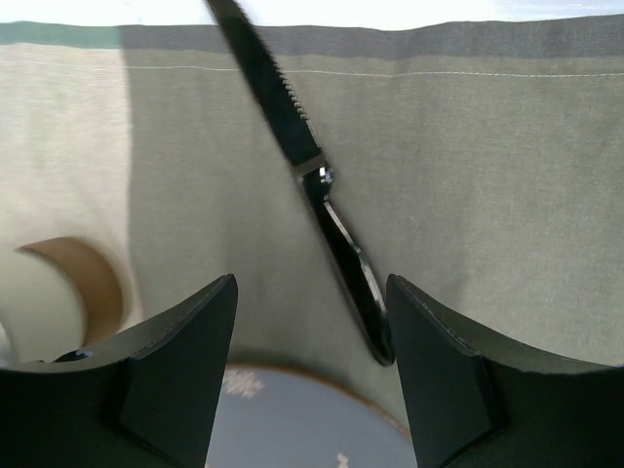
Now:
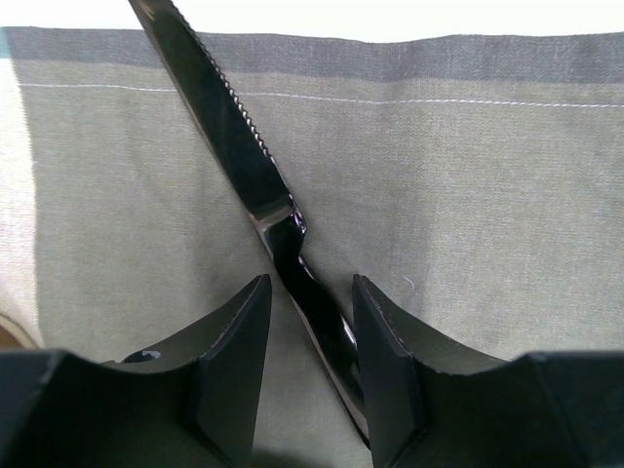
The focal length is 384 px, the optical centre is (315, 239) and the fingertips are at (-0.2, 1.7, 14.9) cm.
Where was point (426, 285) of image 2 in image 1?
[428, 224]
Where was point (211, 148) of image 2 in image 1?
[262, 113]
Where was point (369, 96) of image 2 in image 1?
[383, 71]
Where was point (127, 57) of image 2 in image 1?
[204, 45]
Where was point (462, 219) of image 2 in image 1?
[456, 168]
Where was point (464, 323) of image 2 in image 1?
[459, 257]
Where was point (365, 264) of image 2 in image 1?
[379, 206]
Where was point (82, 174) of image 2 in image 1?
[166, 133]
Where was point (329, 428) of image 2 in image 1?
[347, 344]
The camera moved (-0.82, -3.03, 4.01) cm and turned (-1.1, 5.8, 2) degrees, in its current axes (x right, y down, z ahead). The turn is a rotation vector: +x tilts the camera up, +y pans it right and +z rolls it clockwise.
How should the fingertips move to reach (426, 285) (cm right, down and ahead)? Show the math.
Same point in image 1: (428, 224)
Lens distortion: small
Without the rotation = (428, 224) rotated by (1.1, -5.8, -2) degrees = (386, 214)
Parallax in y = 214 - 285 = -71 px
Pixels from centre = 214 - 239 = -25 px
Depth = (focal length × move down - pixels from centre × move ahead) / parallax = (384 × (-3.03) - (-25) × 4.01) / (-71) = (-1163.52 - (-100.25)) / (-71) = -1063.27 / (-71) = 15.0 cm
Right of the camera = (x - centre x) × depth / focal length = (426 - 315) × 15.0 / 384 = 4.3 cm
Down from the camera = (y - centre y) × depth / focal length = (285 - 239) × 15.0 / 384 = 1.8 cm
Offset = (right, down, depth) - fingertips = (4.3, 1.8, 15.0) - (-0.2, 1.7, 14.9) = (4.5, 0.1, 0.1) cm
Between the fingers? maybe
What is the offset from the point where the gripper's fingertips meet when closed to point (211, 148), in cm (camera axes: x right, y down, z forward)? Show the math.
Same point in image 1: (262, 113)
Lens distortion: small
Without the rotation = (262, 113) rotated by (1.1, -5.8, -2) degrees = (217, 105)
Parallax in y = 105 - 148 = -43 px
Pixels from centre = 105 - 239 = -134 px
Depth = (focal length × move down - pixels from centre × move ahead) / parallax = (384 × (-3.03) - (-134) × 4.01) / (-43) = (-1163.52 - (-537.34)) / (-43) = -626.18 / (-43) = 14.6 cm
Right of the camera = (x - centre x) × depth / focal length = (211 - 315) × 14.6 / 384 = -4.0 cm
Down from the camera = (y - centre y) × depth / focal length = (148 - 239) × 14.6 / 384 = -3.5 cm
Offset = (right, down, depth) - fingertips = (-4.0, -3.5, 14.6) - (-0.2, 1.7, 14.9) = (-3.8, -5.2, -0.3) cm
Between the fingers? no
